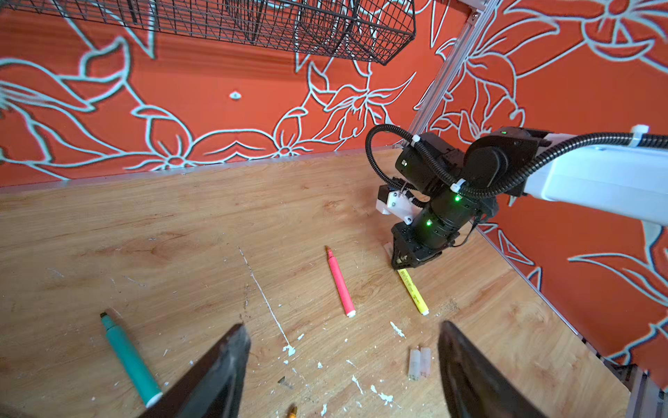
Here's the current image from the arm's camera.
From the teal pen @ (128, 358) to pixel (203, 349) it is 7.4 cm.
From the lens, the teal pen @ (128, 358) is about 26.3 cm away.
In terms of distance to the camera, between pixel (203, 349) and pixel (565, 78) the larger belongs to pixel (565, 78).
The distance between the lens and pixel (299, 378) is 30.7 cm.
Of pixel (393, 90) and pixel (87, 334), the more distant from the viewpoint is pixel (393, 90).
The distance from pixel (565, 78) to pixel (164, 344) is 83.6 cm.
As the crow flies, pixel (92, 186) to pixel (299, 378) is 43.9 cm.
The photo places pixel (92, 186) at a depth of 38.9 cm.
